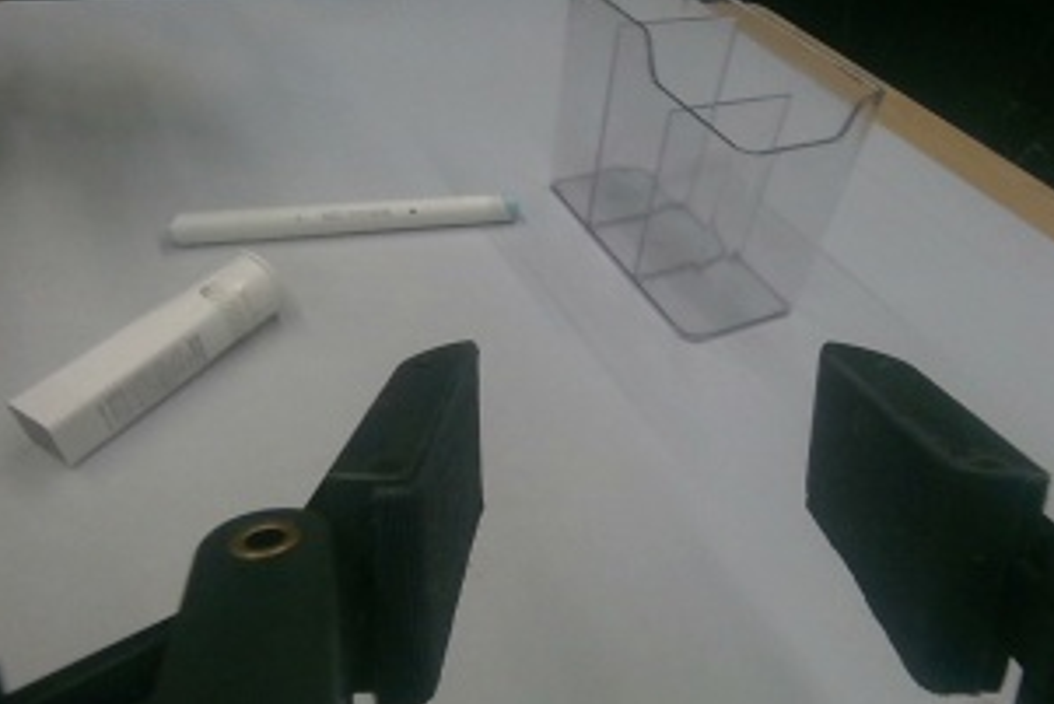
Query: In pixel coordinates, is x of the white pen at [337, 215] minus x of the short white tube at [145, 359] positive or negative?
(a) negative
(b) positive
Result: (b) positive
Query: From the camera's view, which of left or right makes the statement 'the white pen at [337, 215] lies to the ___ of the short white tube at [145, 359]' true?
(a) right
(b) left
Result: (a) right
